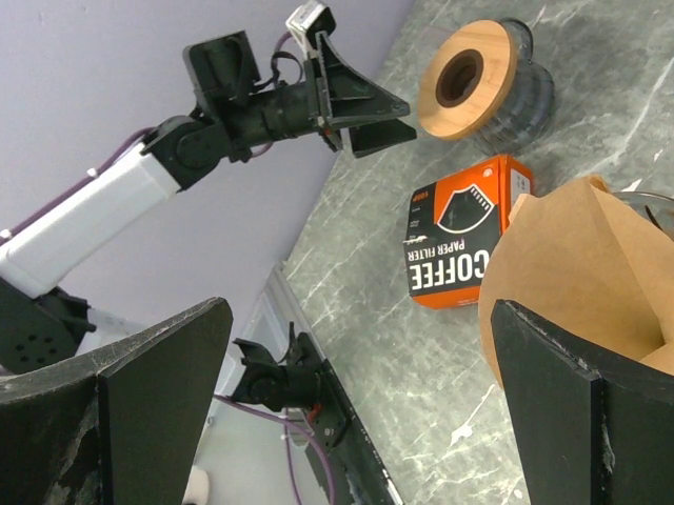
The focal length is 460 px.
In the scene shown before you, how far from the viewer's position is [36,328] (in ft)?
1.564

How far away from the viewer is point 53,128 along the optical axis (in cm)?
67.6

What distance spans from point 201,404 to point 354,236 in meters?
0.608

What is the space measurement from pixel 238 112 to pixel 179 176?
9.3 cm

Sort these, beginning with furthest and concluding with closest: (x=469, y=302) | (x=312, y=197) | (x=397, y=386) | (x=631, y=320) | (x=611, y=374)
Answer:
1. (x=312, y=197)
2. (x=397, y=386)
3. (x=469, y=302)
4. (x=631, y=320)
5. (x=611, y=374)

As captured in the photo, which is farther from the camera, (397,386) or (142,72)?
(142,72)

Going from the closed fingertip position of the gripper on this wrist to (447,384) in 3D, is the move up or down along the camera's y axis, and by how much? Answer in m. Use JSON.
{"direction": "down", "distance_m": 0.133}

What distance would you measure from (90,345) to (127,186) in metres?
0.179

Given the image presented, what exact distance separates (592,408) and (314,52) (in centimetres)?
47.2

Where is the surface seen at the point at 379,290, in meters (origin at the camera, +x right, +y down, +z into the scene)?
(0.062, 0.055, 0.651)

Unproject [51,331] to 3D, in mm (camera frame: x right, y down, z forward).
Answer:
(-286, 80, 485)

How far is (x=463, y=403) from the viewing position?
48.9 centimetres

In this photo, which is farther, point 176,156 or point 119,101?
point 119,101

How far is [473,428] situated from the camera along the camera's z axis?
47.1cm

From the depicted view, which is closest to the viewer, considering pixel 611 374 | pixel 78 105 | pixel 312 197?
pixel 611 374

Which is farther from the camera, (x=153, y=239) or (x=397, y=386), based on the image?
(x=153, y=239)

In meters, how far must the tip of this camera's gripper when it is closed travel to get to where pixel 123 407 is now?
0.076

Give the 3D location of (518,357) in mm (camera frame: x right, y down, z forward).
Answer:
(49, 28, 118)

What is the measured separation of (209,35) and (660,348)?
68.7 cm

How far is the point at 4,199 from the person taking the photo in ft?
2.294

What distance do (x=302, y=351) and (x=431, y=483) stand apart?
1.042 feet

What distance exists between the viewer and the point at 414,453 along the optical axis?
533 millimetres

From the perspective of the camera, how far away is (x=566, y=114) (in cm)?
45.5

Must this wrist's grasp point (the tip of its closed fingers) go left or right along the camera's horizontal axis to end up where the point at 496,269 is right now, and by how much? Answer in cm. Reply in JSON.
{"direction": "right", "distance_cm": 7.5}

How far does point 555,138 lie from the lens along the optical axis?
0.459 meters

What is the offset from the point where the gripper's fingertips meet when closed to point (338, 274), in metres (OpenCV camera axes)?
(-0.004, 0.017, 0.599)

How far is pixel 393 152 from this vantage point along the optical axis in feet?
2.280
